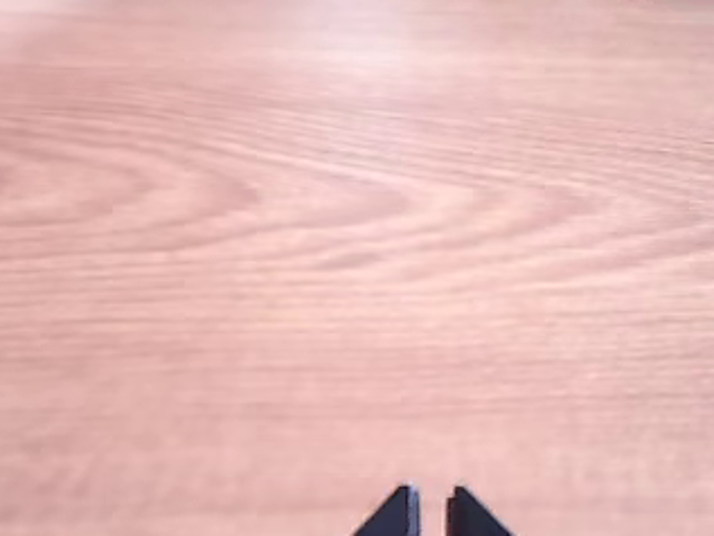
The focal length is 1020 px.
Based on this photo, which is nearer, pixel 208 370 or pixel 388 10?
pixel 208 370

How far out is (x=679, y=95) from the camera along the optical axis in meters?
0.292

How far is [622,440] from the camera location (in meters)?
0.212

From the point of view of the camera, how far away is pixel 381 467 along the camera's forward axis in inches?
8.26

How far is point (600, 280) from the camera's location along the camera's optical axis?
0.243m

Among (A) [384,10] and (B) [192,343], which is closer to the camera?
(B) [192,343]

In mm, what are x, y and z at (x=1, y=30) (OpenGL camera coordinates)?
(-109, 73, -325)

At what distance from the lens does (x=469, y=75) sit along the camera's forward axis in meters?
0.302

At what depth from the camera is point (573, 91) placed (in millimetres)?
295

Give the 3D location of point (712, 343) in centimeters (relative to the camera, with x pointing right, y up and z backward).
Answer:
(8.1, -1.7, -22.9)

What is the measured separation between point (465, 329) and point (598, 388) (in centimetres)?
3.3

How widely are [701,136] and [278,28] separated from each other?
13.2 centimetres

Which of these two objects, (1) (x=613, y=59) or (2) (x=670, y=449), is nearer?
(2) (x=670, y=449)

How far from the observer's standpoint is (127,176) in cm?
27.6

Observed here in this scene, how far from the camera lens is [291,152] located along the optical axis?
28.1cm

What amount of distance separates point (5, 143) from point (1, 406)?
91 millimetres

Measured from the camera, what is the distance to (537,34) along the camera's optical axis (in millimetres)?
315

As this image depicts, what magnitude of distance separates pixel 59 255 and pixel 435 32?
0.134 meters

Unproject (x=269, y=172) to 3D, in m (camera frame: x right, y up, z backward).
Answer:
(-0.023, 0.025, -0.275)

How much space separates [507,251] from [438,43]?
9.0 centimetres

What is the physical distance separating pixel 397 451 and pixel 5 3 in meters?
0.210
